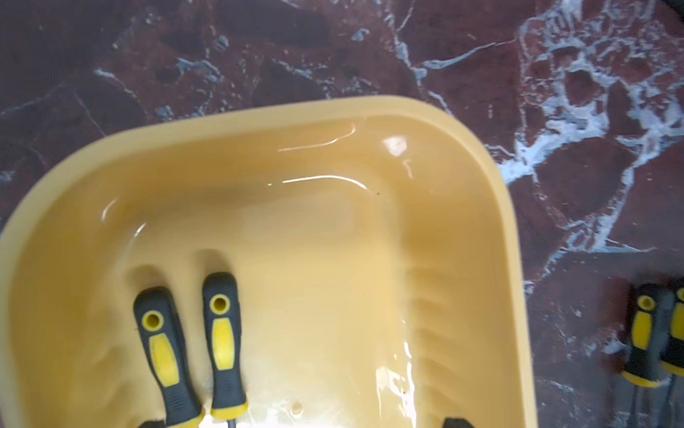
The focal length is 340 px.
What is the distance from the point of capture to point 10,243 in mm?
76

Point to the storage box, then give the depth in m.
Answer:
[292, 115], 0.102 m

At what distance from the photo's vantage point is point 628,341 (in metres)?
0.251

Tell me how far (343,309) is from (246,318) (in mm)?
49

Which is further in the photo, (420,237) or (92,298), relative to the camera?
(420,237)

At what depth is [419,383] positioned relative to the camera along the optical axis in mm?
186

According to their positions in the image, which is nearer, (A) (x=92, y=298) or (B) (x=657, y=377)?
(A) (x=92, y=298)

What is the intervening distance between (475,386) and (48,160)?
205 mm

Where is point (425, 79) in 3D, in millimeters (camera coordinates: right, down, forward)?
(43, -66, 194)

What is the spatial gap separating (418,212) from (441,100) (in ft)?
0.217

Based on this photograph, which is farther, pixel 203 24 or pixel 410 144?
pixel 203 24

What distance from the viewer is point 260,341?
0.159m

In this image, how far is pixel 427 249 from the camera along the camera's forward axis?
0.169m

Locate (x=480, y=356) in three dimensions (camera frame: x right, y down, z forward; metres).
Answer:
(0.057, 0.057, 0.150)

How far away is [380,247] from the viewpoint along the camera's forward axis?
0.180 m

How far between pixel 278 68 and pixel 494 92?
0.402ft

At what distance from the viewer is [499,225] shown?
5.12 inches

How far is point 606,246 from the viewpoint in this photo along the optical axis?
242 mm
